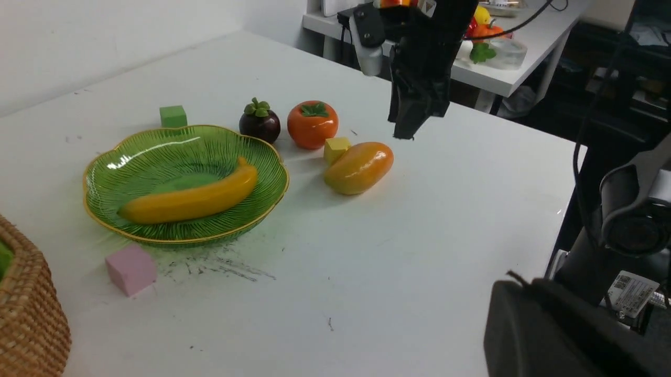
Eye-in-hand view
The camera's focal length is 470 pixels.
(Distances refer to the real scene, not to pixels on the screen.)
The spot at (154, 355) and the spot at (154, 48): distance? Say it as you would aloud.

sixty-nine centimetres

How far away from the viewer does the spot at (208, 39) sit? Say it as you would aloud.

one hundred four centimetres

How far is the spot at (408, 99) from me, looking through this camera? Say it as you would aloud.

fifty-two centimetres

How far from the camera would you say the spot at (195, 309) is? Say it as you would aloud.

forty-eight centimetres

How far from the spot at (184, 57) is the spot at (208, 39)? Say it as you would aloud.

eleven centimetres

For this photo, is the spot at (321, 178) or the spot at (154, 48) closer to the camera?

the spot at (321, 178)

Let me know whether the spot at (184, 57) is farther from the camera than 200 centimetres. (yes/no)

no

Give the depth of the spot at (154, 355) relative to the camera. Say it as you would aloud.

forty-four centimetres

